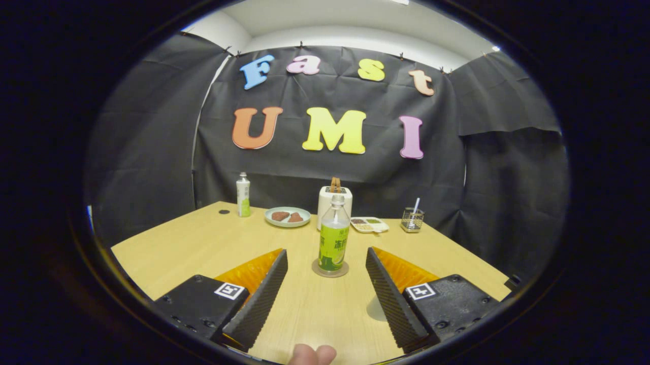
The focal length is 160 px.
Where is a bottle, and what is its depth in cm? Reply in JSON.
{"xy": [335, 222], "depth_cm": 30.9}
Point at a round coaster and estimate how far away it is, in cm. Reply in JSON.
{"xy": [328, 274], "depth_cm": 31.2}
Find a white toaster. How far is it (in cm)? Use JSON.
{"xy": [326, 194], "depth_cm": 56.3}
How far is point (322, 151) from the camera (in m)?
0.836
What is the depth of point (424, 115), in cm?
80.7
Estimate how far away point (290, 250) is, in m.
0.417
